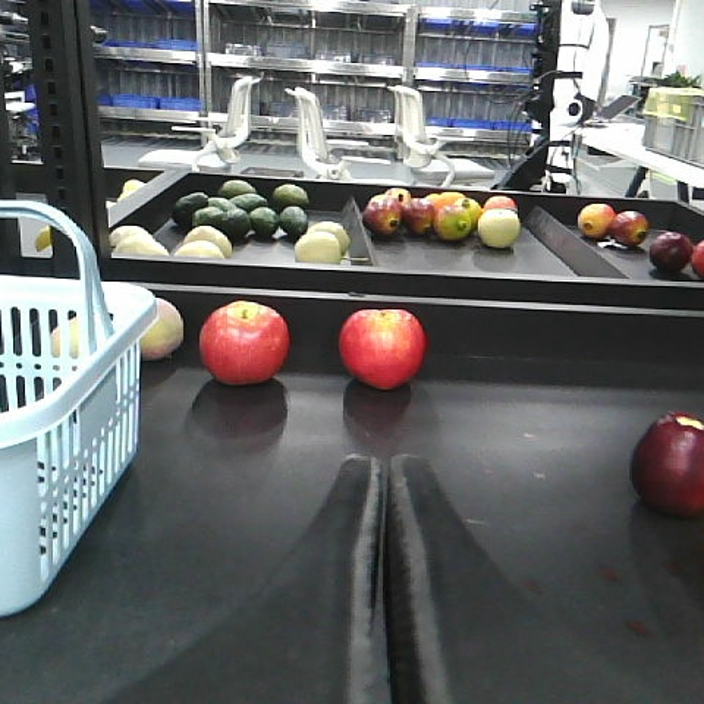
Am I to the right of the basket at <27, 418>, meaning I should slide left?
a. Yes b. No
a

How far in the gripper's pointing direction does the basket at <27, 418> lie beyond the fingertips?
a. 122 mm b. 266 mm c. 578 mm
b

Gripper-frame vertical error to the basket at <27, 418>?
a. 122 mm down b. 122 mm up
a

